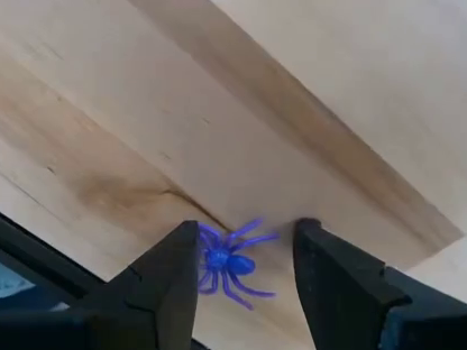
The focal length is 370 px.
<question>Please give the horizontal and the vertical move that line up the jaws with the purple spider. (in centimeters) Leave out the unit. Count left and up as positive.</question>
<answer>(0.6, -1.1)</answer>
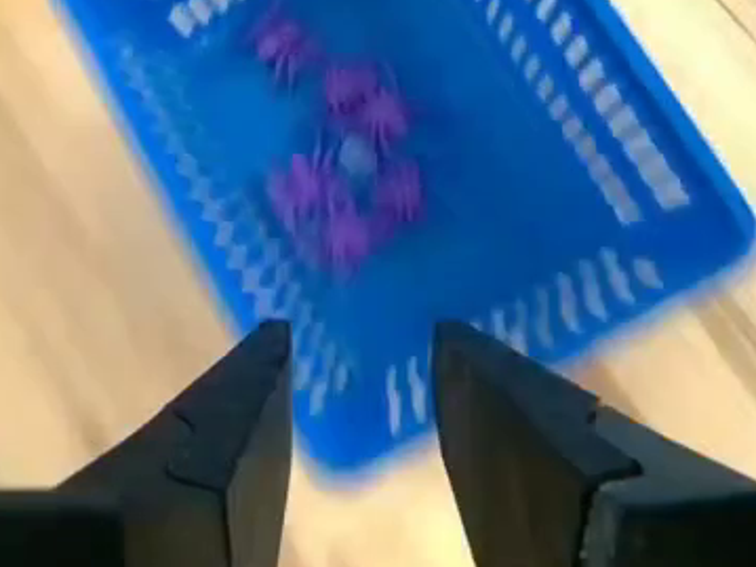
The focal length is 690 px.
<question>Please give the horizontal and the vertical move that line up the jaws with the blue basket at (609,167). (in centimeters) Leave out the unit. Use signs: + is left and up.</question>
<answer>(-7.2, 0.7)</answer>
